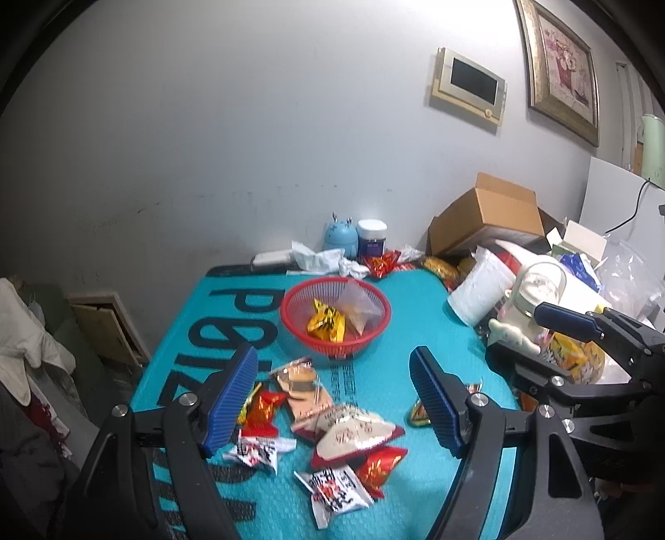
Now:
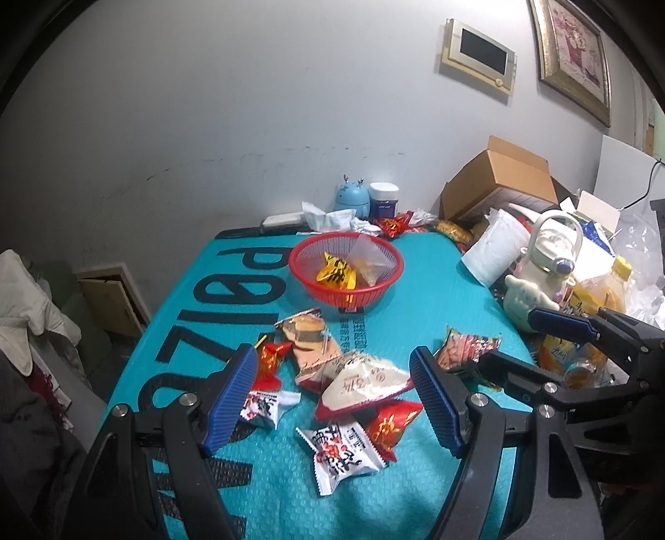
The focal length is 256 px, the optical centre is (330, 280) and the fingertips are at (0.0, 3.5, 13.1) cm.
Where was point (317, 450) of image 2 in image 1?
[313, 491]
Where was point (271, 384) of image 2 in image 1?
[268, 432]
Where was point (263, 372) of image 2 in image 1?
[261, 421]
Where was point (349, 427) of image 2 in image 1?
[341, 470]
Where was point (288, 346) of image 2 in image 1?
[282, 396]
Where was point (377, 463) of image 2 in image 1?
[367, 500]
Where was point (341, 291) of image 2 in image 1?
[330, 343]
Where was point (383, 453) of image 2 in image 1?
[372, 492]
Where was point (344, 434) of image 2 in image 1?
[337, 476]
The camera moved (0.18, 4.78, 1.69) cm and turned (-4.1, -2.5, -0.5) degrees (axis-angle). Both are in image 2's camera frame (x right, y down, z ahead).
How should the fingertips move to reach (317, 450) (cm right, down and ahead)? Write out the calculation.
In image 1: (313, 491)
Lens distortion: too large to triangulate
Depth by eye ≈ 19.3 cm
Right of the camera ≈ -1.2 cm
Down from the camera ≈ 15.2 cm
Offset = (right, down, depth) − fingertips = (-1.2, 15.2, 19.3) − (0.0, 3.5, 13.1) = (-1.2, 11.7, 6.2) cm
Would the fingertips close on that exact spot? no
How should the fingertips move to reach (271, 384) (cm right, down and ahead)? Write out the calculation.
In image 1: (268, 432)
Lens distortion: too large to triangulate
Depth by eye ≈ 26.2 cm
Right of the camera ≈ -6.6 cm
Down from the camera ≈ 11.6 cm
Offset = (right, down, depth) − fingertips = (-6.6, 11.6, 26.2) − (0.0, 3.5, 13.1) = (-6.6, 8.1, 13.1) cm
Would the fingertips close on that exact spot? no
